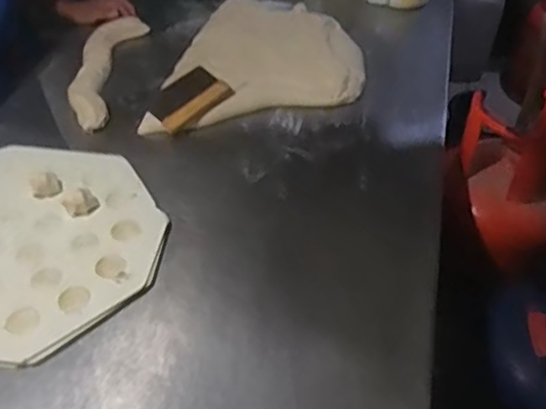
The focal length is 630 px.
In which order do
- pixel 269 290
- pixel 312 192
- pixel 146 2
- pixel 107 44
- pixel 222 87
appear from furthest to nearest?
1. pixel 146 2
2. pixel 107 44
3. pixel 222 87
4. pixel 312 192
5. pixel 269 290

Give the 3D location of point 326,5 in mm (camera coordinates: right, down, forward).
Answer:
(140, -518, 1616)

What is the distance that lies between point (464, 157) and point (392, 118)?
0.518ft

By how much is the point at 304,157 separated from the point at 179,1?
24.41 inches

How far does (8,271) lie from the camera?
0.939 meters

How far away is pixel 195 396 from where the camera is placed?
0.818 metres

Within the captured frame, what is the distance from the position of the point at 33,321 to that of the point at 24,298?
3.9 cm

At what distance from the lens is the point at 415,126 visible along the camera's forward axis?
1.205 m

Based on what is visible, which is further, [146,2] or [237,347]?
[146,2]

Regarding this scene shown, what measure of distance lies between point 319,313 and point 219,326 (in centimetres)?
14.1

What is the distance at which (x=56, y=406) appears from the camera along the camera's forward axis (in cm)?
82.0

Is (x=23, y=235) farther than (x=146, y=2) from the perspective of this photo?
No

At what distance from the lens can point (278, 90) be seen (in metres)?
1.246

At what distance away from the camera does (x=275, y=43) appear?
1316 mm

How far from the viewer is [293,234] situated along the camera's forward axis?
1.016 meters

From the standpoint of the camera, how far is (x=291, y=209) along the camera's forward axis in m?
1.064

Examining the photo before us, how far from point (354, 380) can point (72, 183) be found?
548 millimetres

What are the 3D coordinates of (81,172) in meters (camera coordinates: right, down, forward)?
(-0.315, -0.054, 1.057)

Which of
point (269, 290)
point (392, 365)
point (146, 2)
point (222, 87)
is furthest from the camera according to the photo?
point (146, 2)

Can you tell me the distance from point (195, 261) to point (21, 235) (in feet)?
0.878

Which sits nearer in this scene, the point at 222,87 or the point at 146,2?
the point at 222,87

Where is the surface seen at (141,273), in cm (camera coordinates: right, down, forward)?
(-19.3, 10.1, 94.8)

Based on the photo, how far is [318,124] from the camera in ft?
3.992
